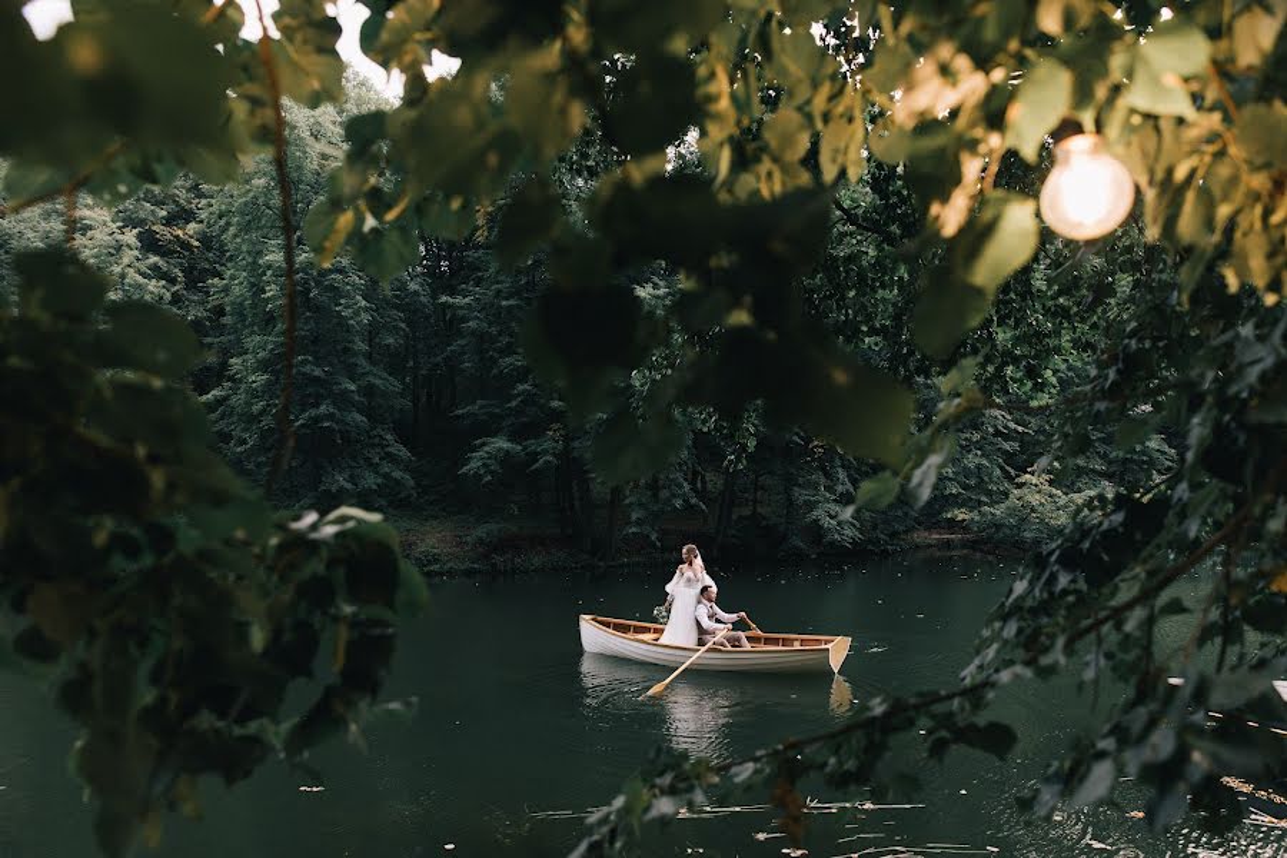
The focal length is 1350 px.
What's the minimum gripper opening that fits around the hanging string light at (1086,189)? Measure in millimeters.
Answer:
60
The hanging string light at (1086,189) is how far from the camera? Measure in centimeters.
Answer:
86.7
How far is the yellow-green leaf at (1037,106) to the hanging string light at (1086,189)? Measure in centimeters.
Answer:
6.3
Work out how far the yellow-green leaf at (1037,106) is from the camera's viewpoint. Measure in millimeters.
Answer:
853
